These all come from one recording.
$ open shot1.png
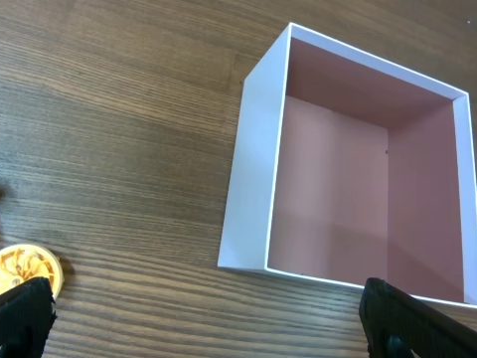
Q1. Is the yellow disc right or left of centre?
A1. Left.

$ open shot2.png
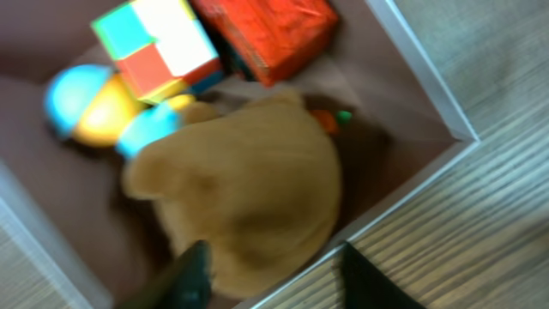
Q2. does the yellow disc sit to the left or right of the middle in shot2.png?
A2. Left.

